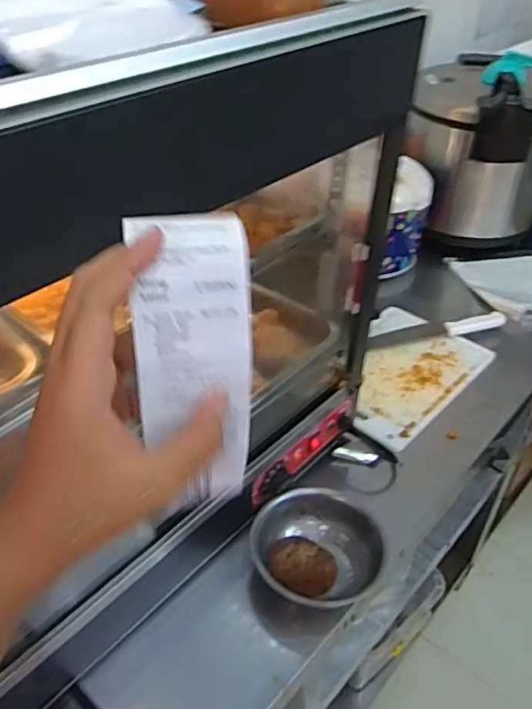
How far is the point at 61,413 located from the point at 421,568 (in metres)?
1.04

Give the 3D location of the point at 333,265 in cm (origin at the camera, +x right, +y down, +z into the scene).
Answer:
(9.5, -12.5, 86.4)

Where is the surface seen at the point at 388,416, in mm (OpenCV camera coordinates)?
(209, 106, 1043)

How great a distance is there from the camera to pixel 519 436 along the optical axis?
1277mm

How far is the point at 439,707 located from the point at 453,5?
1.62 metres

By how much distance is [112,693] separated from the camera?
2.295ft

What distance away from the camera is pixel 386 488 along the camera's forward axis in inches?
38.15

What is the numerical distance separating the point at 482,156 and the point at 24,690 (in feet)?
4.29

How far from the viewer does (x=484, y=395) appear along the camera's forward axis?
1.08 m

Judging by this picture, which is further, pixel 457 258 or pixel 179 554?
pixel 457 258

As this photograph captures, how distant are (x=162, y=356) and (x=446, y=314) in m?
1.30

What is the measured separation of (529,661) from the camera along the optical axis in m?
1.50

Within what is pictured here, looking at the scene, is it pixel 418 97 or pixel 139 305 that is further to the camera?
pixel 418 97

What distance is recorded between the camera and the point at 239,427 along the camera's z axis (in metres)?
0.31

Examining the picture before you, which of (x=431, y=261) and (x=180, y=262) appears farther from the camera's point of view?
(x=431, y=261)

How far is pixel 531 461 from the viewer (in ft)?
5.20

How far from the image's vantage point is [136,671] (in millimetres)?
720

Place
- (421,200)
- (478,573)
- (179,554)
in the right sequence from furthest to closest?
(478,573) > (421,200) > (179,554)

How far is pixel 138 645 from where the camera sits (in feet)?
2.43

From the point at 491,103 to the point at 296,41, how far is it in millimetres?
875

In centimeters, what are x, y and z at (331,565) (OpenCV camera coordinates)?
(8.6, 28.1, 81.2)

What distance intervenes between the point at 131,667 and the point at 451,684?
34.41 inches

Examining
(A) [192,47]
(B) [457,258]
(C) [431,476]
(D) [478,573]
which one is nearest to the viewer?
(A) [192,47]
